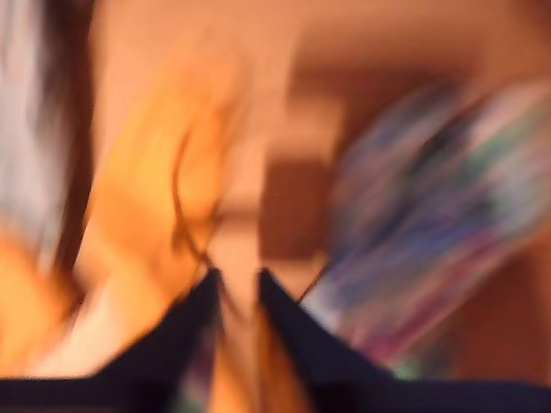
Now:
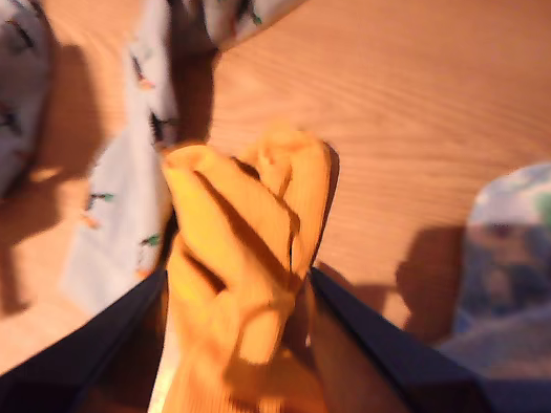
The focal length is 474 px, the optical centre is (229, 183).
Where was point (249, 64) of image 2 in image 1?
[126, 33]
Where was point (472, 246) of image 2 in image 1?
[340, 205]
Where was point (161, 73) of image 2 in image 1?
[34, 68]
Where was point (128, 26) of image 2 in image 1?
out of view
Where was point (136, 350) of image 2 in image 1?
on the gripper
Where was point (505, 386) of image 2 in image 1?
on the gripper
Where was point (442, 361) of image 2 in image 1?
on the gripper
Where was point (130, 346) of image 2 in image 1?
on the gripper
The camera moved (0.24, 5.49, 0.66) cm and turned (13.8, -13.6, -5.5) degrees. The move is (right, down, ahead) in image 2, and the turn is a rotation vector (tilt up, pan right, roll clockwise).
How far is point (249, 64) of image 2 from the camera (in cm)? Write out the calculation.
Match in image 1: (126, 33)
Lens distortion: small
With the camera's turn undone = (126, 33) rotated by (-13.8, 13.6, 5.5) degrees = (251, 151)
Shift in y = 151 − 64 = 87 px
Pixels from centre = 151 − 183 = -32 px
Depth = (focal length × move down − pixels from centre × move ahead) / shift = (474 × 5.49 − (-32) × 0.66) / 87 = (2602.26 − (-21.12)) / 87 = 2623.38 / 87 = 30.2 cm
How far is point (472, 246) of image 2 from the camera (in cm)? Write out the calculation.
Match in image 1: (340, 205)
Lens distortion: small
With the camera's turn undone = (340, 205) rotated by (-13.8, 13.6, 5.5) degrees = (468, 349)
Shift in y = 349 − 246 = 103 px
Pixels from centre = 349 − 183 = 166 px
Depth = (focal length × move down − pixels from centre × move ahead) / shift = (474 × 5.49 − 166 × 0.66) / 103 = (2602.26 − 109.56) / 103 = 2492.7 / 103 = 24.2 cm
